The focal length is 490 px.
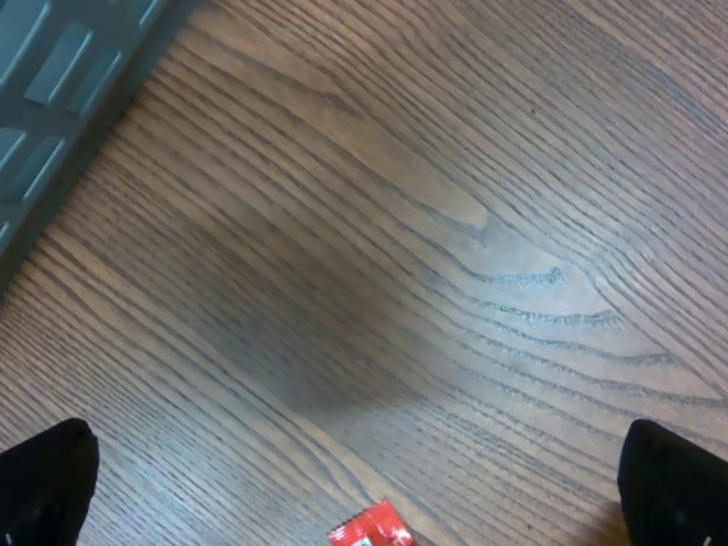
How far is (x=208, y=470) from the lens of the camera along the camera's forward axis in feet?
0.750

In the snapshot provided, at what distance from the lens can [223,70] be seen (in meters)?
0.214

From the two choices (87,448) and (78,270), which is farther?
(78,270)

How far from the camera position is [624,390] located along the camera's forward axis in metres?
0.223

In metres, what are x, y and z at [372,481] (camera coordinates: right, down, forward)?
(0.004, 0.097, 0.228)

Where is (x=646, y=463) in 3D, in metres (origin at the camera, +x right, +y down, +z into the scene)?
(0.050, 0.034, 0.087)

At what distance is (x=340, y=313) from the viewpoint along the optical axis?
0.728 ft

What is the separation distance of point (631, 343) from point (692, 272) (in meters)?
0.041

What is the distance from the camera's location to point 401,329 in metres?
0.222

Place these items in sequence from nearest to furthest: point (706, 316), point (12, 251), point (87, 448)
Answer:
point (87, 448)
point (12, 251)
point (706, 316)

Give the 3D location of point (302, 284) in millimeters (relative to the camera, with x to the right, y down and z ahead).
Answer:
(-28, 5, 221)

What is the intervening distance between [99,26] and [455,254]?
0.512ft

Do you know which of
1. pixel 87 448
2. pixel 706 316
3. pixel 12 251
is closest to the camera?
pixel 87 448

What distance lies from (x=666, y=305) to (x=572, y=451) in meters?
0.078

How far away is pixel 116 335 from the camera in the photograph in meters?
0.224

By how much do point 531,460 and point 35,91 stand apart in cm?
23.7

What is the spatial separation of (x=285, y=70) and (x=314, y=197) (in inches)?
2.23

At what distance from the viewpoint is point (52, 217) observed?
0.216 metres

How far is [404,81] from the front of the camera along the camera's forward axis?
8.41 inches

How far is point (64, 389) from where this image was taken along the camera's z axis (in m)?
0.227

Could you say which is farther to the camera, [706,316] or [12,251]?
[706,316]

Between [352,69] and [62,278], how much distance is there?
16.2 cm

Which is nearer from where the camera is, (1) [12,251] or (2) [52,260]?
(1) [12,251]
